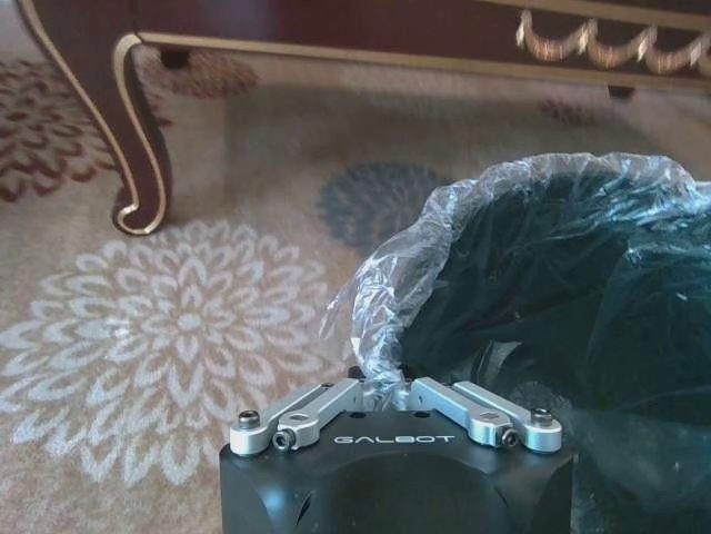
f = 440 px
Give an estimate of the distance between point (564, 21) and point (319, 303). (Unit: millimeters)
544 mm
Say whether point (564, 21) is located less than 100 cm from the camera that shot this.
yep
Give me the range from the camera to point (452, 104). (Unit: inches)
52.3 in
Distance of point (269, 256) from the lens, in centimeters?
74.3 cm
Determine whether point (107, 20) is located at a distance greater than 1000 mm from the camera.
nope
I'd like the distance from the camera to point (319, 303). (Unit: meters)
0.688 m
